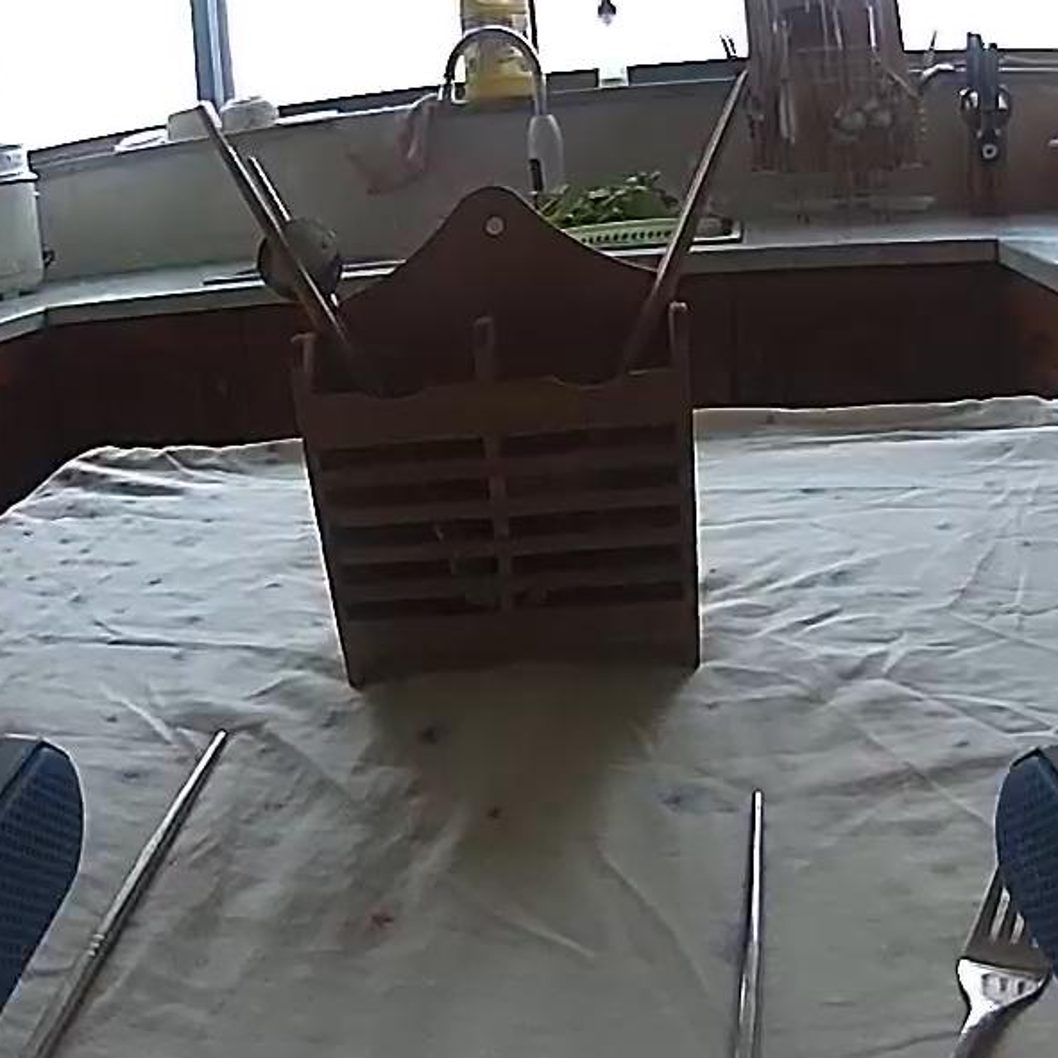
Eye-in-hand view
Q: I'm about to grab the wooden holder near (503, 511). How wide is it? Don't use digits.
A: Fourteen centimetres
Q: At what distance from the camera does the fork appear? Don't use digits.
A: Twenty-three centimetres
Q: Would you say the chopstick near (95, 955) or the wooden holder near (503, 511) is farther from the camera?
A: The wooden holder
